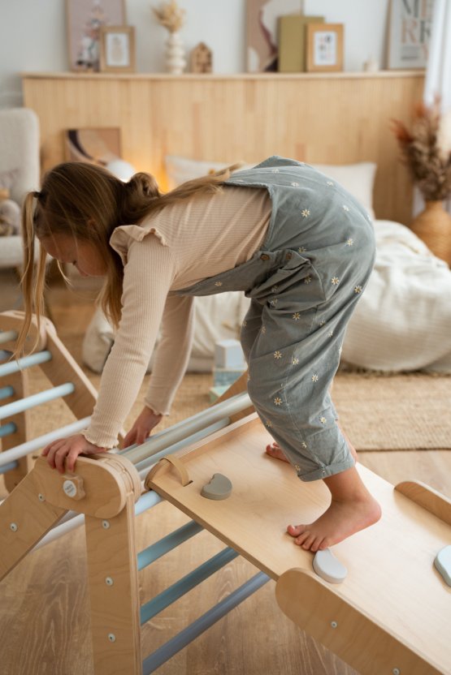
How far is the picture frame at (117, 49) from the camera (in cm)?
375.8
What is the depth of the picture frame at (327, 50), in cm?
379.1
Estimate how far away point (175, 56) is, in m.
3.746
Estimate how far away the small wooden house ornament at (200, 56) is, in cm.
380.3
